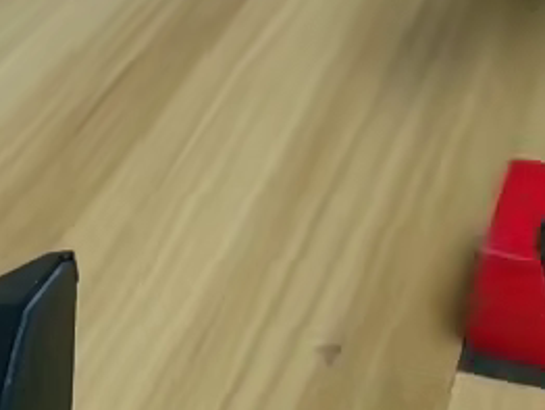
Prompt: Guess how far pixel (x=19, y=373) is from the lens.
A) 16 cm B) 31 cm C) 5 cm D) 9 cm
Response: D

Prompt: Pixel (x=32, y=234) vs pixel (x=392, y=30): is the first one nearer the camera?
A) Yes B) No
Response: A

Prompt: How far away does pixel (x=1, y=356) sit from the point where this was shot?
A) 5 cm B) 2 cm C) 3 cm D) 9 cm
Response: D

